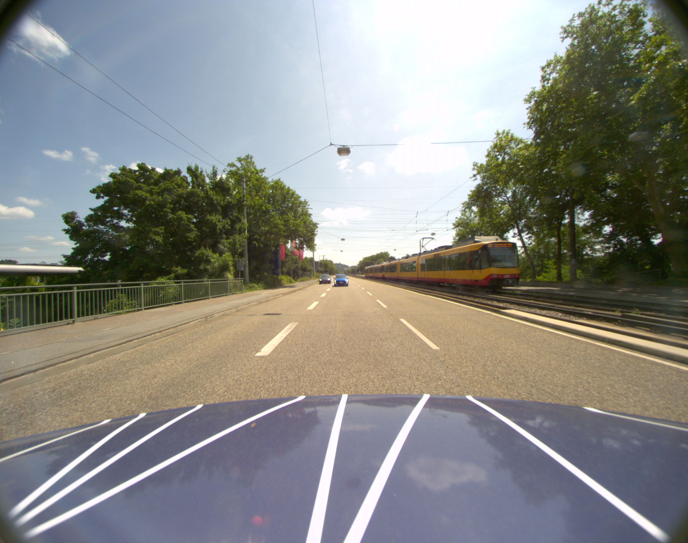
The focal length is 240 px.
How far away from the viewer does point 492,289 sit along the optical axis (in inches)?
594

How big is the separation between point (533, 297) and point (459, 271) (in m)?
5.33

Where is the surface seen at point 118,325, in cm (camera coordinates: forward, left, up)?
(771, 724, -165)

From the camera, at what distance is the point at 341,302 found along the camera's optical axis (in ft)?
45.3

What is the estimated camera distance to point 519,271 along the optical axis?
13256 millimetres

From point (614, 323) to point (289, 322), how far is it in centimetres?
979

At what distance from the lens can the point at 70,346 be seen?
5485 millimetres

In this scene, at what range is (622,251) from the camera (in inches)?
894

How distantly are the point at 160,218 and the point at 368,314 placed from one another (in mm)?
18589

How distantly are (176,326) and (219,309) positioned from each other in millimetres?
3534

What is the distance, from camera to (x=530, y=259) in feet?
47.6

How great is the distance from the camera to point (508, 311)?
9.13 m

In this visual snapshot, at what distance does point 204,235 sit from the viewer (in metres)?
20.2

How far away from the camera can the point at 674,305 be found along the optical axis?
10.1 m

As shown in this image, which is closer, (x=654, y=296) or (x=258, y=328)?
(x=258, y=328)

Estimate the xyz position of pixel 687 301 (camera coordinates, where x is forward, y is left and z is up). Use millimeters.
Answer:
(11220, -15905, -1252)

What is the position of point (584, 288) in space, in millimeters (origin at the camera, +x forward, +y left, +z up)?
(18468, -18291, -1107)

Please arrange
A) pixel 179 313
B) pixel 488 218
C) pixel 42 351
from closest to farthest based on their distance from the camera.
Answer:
pixel 42 351, pixel 179 313, pixel 488 218

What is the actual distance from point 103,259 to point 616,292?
37.7 metres

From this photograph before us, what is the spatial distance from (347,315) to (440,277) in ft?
50.9

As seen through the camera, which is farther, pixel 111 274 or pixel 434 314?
pixel 111 274

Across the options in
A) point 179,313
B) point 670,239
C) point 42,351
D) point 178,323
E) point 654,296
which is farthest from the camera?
point 670,239

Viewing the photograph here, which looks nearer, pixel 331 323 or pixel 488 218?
pixel 331 323
